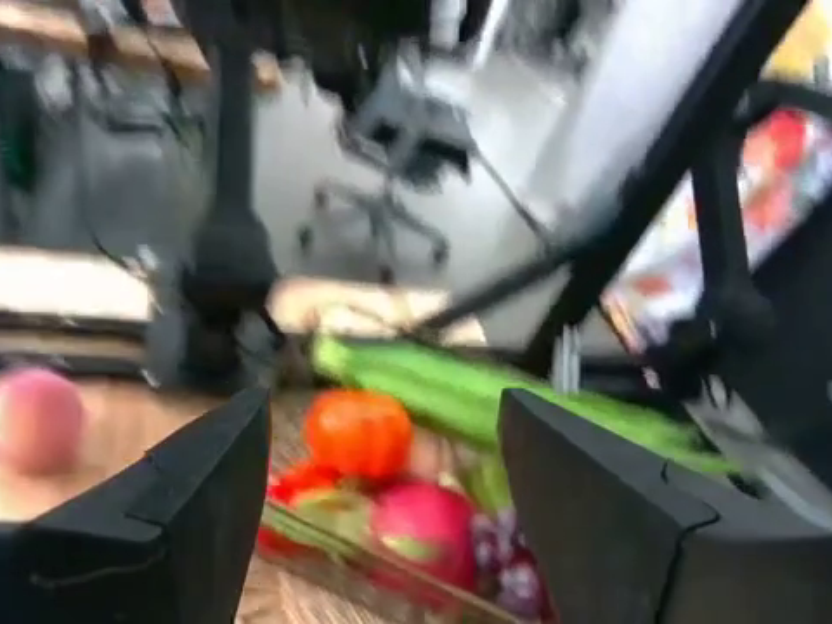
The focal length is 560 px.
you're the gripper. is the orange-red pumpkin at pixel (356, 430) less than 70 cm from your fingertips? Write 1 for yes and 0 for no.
1
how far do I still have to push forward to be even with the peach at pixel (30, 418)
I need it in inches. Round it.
11 in
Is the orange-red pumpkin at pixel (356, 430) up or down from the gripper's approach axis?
Down
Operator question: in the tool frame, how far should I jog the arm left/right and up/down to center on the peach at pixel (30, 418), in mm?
Left: 250 mm, then down: 162 mm
